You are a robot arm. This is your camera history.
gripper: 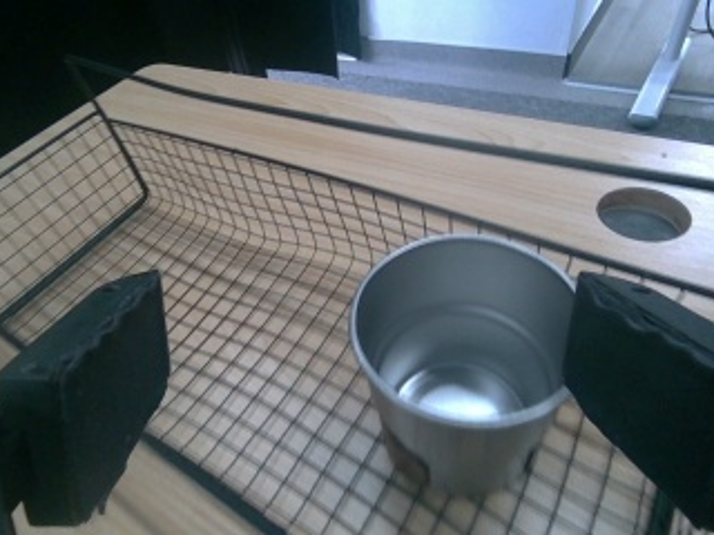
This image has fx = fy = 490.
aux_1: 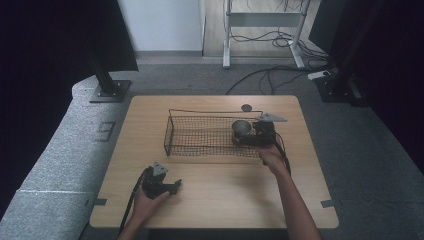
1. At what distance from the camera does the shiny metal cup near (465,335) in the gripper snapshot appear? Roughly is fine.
Around 0.23 meters.
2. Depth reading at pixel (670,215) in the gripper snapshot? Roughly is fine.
Around 0.32 meters.
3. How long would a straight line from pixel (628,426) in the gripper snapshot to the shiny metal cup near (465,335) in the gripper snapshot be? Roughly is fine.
Around 0.15 meters.
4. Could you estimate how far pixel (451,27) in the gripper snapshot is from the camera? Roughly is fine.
Around 1.77 meters.
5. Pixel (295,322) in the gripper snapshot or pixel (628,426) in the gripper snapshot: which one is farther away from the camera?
Pixel (295,322) in the gripper snapshot.
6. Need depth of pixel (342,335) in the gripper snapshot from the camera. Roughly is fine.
Around 0.27 meters.
